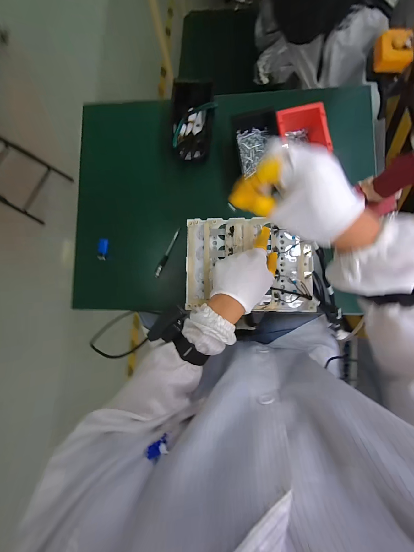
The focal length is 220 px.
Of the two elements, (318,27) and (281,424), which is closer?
(281,424)

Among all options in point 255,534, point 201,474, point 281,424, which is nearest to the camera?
point 255,534

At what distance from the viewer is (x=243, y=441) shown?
22.2cm

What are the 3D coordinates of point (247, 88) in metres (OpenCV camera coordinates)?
(0.354, -1.658, 1.910)

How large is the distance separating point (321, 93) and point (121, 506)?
3.724 feet

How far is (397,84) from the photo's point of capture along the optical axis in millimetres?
621

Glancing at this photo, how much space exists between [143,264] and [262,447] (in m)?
0.725

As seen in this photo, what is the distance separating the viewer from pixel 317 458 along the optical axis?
0.639 ft

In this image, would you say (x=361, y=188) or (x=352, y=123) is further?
(x=352, y=123)

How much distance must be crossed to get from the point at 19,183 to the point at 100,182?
103.3 cm

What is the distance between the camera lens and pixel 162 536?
16.2cm

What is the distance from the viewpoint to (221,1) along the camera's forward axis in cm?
152.3

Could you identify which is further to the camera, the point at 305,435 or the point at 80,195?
the point at 80,195

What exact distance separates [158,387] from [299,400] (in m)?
0.196

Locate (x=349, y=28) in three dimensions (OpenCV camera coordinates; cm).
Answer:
(35.6, -62.0, 54.1)

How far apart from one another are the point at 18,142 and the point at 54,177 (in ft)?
2.923

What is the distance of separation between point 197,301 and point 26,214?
1.504 meters

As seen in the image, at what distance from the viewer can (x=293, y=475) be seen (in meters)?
0.184

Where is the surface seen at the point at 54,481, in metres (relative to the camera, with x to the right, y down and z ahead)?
(-0.171, 0.231, 0.242)

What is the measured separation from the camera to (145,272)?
33.26 inches

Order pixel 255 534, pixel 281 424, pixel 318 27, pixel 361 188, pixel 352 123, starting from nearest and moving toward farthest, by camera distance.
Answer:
pixel 255 534
pixel 281 424
pixel 361 188
pixel 318 27
pixel 352 123

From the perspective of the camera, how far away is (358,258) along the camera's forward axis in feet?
0.753

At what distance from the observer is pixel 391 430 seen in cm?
18.1
